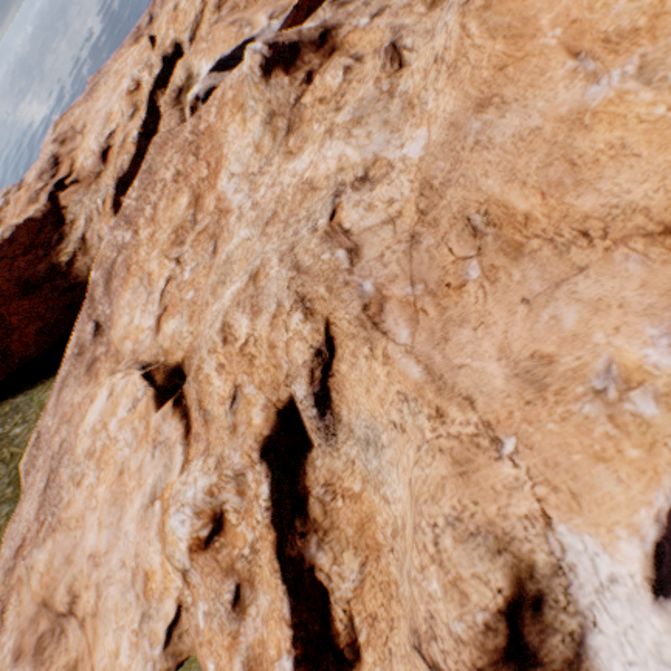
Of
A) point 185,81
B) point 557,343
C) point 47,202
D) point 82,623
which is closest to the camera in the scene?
point 557,343

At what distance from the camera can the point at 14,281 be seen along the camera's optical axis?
4303 centimetres

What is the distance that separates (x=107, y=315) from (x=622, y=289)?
95.7ft

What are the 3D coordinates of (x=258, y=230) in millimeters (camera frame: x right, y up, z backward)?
(-3615, 5067, -24179)

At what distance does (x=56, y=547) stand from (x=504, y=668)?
21.6 m

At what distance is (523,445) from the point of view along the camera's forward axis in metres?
10.7

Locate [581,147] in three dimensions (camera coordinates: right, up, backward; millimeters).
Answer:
(7264, 5513, -13905)

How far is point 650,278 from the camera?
37.7 ft

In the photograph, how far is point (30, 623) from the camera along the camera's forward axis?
22783mm

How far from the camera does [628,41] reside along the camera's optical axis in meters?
13.5

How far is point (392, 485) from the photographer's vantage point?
552 inches

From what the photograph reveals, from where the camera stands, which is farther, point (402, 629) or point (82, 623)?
point (82, 623)

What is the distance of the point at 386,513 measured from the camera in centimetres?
1432

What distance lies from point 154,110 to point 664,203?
43.9 meters

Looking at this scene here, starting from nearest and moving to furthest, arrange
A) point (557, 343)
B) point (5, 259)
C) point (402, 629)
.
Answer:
point (557, 343)
point (402, 629)
point (5, 259)

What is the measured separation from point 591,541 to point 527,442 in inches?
88.5

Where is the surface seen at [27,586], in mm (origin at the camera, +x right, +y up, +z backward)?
(-13842, -11375, -24012)

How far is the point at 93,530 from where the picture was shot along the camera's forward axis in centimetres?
2295

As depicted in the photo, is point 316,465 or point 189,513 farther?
point 189,513

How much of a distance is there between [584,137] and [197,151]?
24.9m

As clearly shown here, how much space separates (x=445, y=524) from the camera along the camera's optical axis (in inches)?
440

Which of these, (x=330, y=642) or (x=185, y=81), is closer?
(x=330, y=642)

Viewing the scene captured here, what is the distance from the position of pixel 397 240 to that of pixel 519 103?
5.90 m
